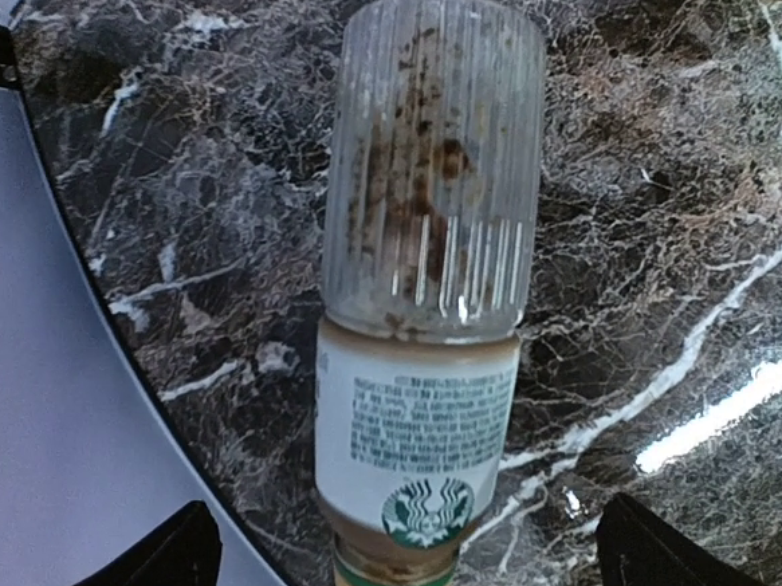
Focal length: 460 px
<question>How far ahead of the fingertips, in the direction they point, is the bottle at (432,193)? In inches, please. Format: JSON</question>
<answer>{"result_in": 1.1}</answer>
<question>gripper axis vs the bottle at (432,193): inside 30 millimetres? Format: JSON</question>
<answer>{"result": false}</answer>
